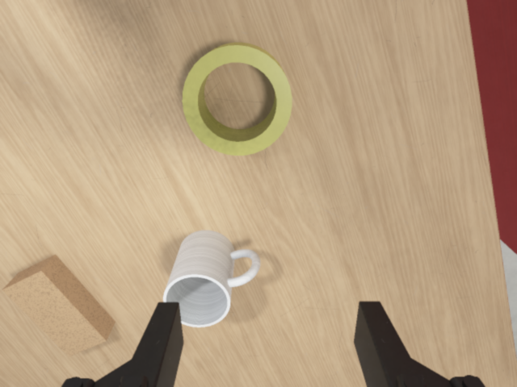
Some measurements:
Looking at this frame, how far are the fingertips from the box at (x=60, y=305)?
about 44.6 cm
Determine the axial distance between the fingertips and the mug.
about 24.4 cm
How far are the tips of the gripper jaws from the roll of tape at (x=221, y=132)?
about 28.7 cm
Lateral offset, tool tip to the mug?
5.4 cm to the left
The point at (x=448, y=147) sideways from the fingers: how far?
21.4 cm to the right
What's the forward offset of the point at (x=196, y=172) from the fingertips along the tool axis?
about 31.4 cm
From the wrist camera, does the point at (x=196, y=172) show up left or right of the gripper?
left
